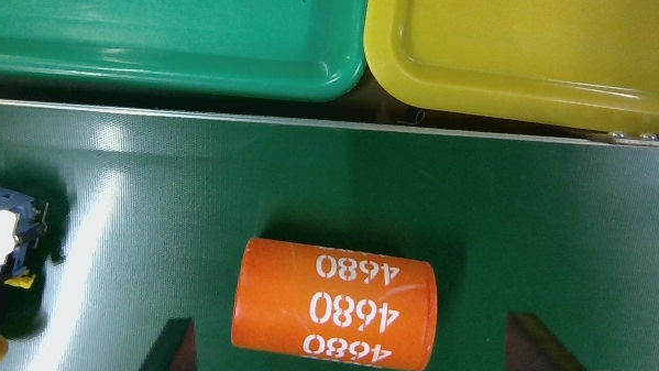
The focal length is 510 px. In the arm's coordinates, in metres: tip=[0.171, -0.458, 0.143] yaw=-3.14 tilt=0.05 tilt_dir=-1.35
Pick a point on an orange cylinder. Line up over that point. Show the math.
Orange cylinder: at (318, 302)
Going straight down, the gripper lands at: (340, 277)
Error right in the picture ≈ -0.009 m
Error up in the picture ≈ -0.009 m
Picture right, in the arm's axes = (cos(yaw), sin(yaw)) = (cos(-3.14), sin(-3.14)) = (-1.000, -0.002)
Picture up, in the arm's axes = (-sin(yaw), cos(yaw)) = (0.002, -1.000)
Move = error right × picture right + error up × picture up = -0.009 × (-1.000, -0.002) + (-0.009) × (0.002, -1.000) = (0.009, 0.009) m
New position = tip + move = (0.171, -0.458) + (0.009, 0.009) = (0.180, -0.449) m
Distance to move = √(0.009² + 0.009²) = 0.013 m
Lined up before moving (within 0.02 m)? 0.013 < 0.02, so yes
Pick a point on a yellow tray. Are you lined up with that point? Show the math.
Yellow tray: at (513, 3)
Going straight down, the gripper lands at: (340, 277)
Error right in the picture ≈ 0.104 m
Error up in the picture ≈ 0.125 m
Picture right, in the arm's axes = (cos(yaw), sin(yaw)) = (cos(-3.14), sin(-3.14)) = (-1.000, -0.002)
Picture up, in the arm's axes = (-sin(yaw), cos(yaw)) = (0.002, -1.000)
Move = error right × picture right + error up × picture up = 0.104 × (-1.000, -0.002) + 0.125 × (0.002, -1.000) = (-0.104, -0.125) m
New position = tip + move = (0.171, -0.458) + (-0.104, -0.125) = (0.067, -0.583) m
Distance to move = √((-0.104)² + (-0.125)²) = 0.163 m
Lined up (within 0.02 m)? 0.163 ≥ 0.02, so no
